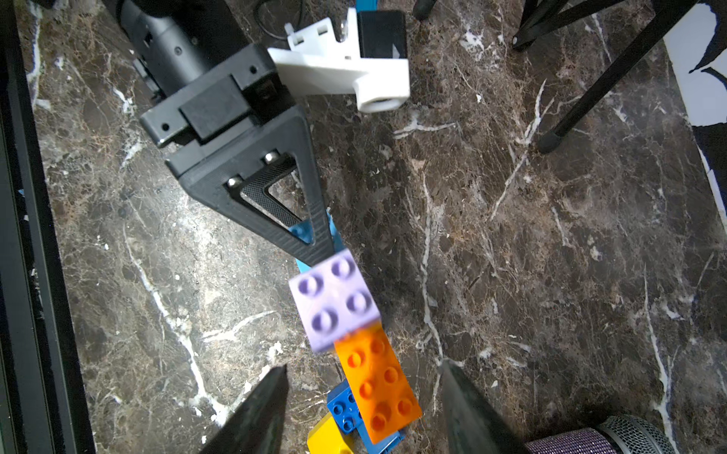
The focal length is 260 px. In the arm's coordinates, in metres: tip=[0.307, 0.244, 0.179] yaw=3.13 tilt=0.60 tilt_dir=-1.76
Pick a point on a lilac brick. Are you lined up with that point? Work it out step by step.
Lilac brick: at (331, 295)
Going straight down, the gripper lands at: (351, 341)
Error right in the image ≈ -0.011 m
Error up in the image ≈ 0.023 m
Image right, in the arm's axes = (cos(yaw), sin(yaw)) = (cos(3.13), sin(3.13)) = (-1.000, 0.012)
Image up, in the arm's axes = (-sin(yaw), cos(yaw)) = (-0.012, -1.000)
Move = error right × image right + error up × image up = -0.011 × (-1.000, 0.012) + 0.023 × (-0.012, -1.000) = (0.011, -0.023) m
Target = tip + move = (0.307, 0.244) + (0.011, -0.023) = (0.318, 0.221) m
Distance to move = √(0.011² + (-0.023)²) = 0.025 m
Lined up (within 0.02 m)? 0.025 ≥ 0.02, so no
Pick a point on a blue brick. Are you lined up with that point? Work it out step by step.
Blue brick: at (342, 405)
Going straight down, the gripper lands at: (351, 341)
Error right in the image ≈ 0.001 m
Error up in the image ≈ -0.080 m
Image right, in the arm's axes = (cos(yaw), sin(yaw)) = (cos(3.13), sin(3.13)) = (-1.000, 0.012)
Image up, in the arm's axes = (-sin(yaw), cos(yaw)) = (-0.012, -1.000)
Move = error right × image right + error up × image up = 0.001 × (-1.000, 0.012) + (-0.080) × (-0.012, -1.000) = (0.000, 0.080) m
Target = tip + move = (0.307, 0.244) + (0.000, 0.080) = (0.307, 0.324) m
Distance to move = √(0.000² + 0.080²) = 0.080 m
Lined up (within 0.02 m)? 0.080 ≥ 0.02, so no
